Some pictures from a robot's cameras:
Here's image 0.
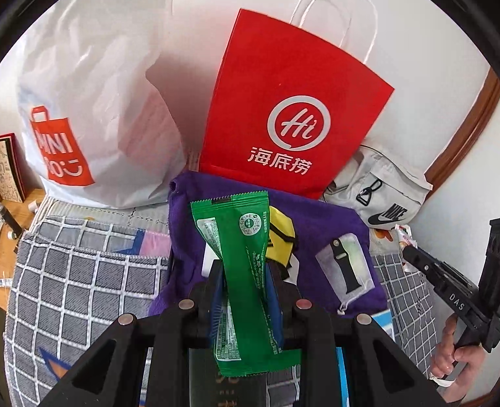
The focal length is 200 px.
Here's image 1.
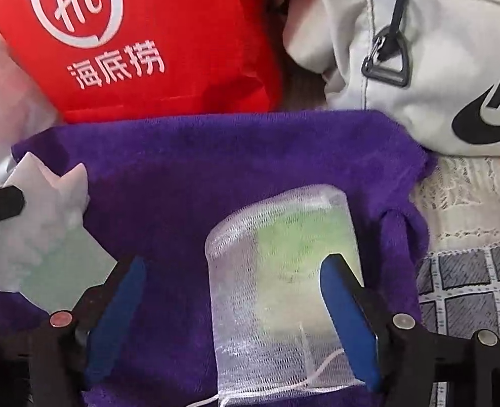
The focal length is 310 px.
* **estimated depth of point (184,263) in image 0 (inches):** 8.6
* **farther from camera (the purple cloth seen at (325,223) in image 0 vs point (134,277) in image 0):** purple cloth seen at (325,223) in image 0
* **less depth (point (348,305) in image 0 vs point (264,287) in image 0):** point (264,287) in image 0
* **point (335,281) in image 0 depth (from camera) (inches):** 11.0
